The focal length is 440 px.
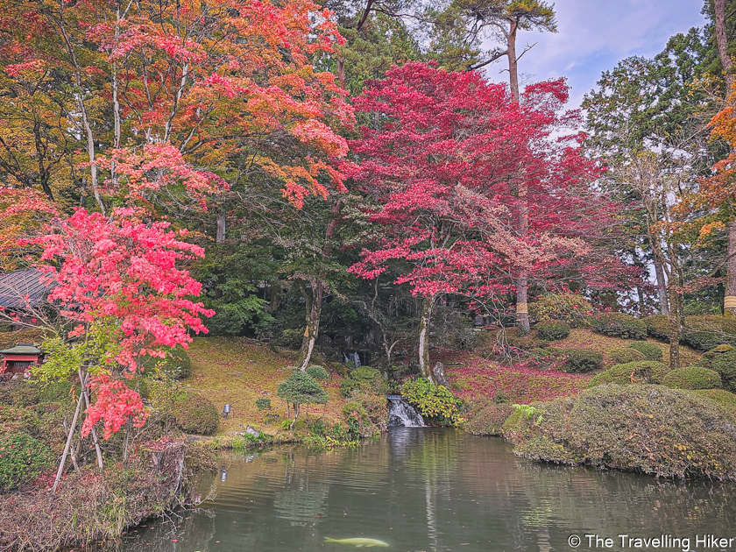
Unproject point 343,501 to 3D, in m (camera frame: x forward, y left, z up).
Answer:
(6.21, 0.34, -3.18)

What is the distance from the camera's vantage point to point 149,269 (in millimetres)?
4871

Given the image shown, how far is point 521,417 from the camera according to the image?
1107 centimetres

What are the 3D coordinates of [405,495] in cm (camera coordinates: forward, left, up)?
(657, -56, -327)

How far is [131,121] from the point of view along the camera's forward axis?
1055 cm

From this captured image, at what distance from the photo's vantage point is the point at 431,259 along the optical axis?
583 inches

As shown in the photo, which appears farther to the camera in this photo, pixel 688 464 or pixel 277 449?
pixel 277 449

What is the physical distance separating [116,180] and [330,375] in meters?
10.6

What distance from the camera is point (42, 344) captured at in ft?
16.8

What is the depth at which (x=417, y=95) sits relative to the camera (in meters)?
14.3

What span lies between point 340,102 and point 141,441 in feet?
32.0

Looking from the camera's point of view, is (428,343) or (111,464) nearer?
(111,464)

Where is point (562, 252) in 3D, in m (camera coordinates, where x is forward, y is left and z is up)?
(16.22, -7.18, 0.86)

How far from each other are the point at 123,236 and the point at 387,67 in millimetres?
14572

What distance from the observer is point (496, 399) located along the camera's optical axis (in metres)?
13.9

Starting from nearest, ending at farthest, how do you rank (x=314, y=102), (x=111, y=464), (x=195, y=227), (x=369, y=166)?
(x=111, y=464) → (x=314, y=102) → (x=369, y=166) → (x=195, y=227)

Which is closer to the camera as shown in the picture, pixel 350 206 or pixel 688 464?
pixel 688 464

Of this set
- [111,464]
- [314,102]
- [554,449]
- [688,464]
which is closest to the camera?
[111,464]

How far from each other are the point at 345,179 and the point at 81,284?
9.30 m

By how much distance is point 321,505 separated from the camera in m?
6.07

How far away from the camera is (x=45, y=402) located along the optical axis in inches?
292

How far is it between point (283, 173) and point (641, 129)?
1913cm

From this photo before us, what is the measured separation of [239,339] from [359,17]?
540 inches
